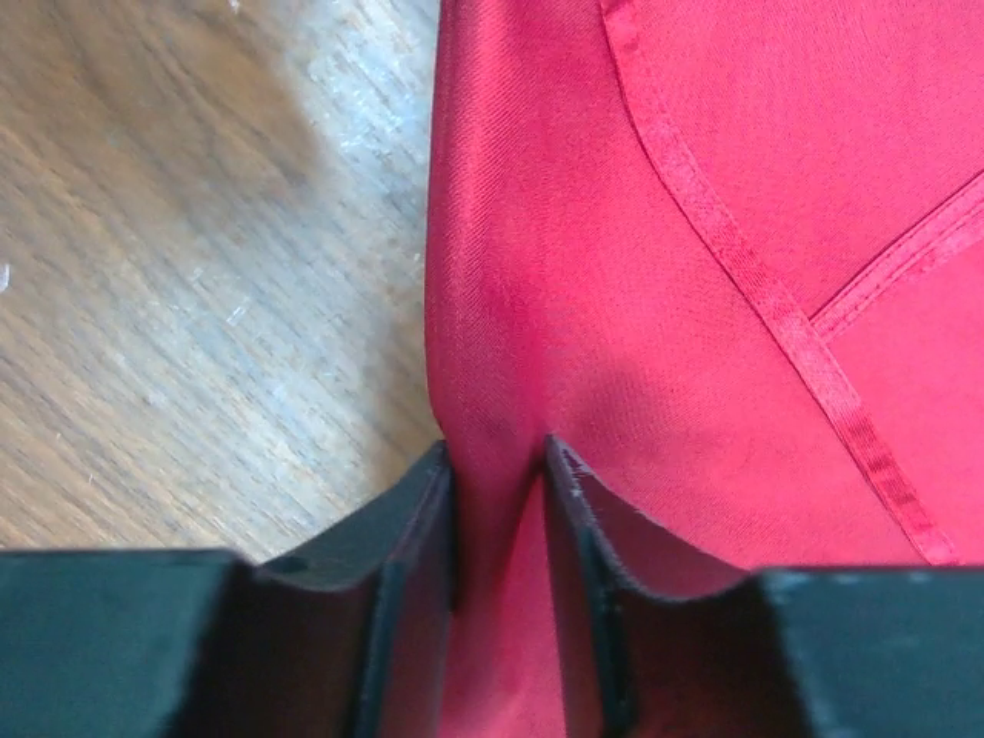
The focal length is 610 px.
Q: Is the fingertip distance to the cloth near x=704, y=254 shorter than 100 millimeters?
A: yes
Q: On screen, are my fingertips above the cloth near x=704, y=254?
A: no
